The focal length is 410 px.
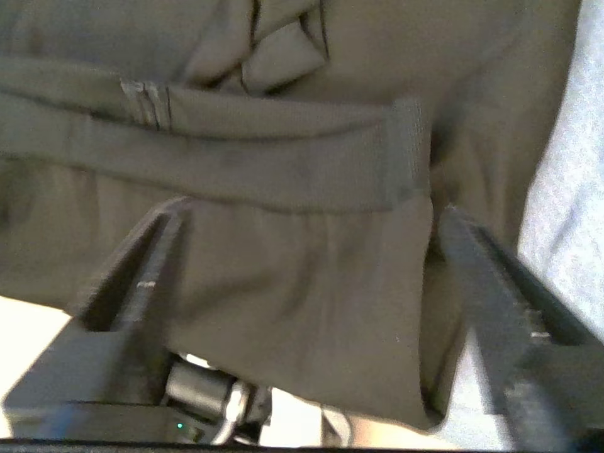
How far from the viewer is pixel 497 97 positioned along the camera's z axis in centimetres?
24.9

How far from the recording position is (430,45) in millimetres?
262

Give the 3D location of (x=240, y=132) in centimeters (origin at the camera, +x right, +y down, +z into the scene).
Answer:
(-4.4, -6.6, 28.3)

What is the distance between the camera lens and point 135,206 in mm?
309

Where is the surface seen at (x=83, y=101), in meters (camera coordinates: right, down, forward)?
(-0.165, -0.095, 0.299)

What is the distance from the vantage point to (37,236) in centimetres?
34.9

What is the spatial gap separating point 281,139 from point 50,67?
0.184 meters

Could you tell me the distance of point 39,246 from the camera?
0.350m

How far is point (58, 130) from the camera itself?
0.308 meters

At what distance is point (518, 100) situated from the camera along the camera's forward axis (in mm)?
246

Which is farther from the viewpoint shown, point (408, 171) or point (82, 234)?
point (82, 234)

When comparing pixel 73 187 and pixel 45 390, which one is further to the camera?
pixel 73 187

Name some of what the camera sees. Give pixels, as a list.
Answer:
- hem band (231, 163)

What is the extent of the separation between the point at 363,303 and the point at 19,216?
1.014 ft

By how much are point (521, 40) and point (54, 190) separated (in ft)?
1.174

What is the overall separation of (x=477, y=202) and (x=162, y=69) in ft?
0.785

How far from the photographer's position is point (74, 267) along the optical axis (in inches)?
13.37

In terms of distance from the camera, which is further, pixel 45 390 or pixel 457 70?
pixel 457 70
